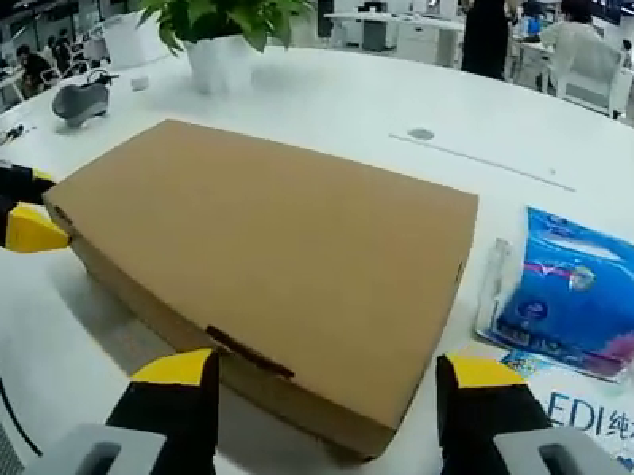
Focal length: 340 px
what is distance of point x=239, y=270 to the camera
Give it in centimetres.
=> ~14.3 cm.
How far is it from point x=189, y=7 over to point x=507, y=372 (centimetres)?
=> ~63.4 cm.
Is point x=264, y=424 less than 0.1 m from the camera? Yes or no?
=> No.
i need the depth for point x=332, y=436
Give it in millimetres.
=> ~128 mm.
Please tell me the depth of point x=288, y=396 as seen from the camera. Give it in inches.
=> ~4.6 in.
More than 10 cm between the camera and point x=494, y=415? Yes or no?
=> No.
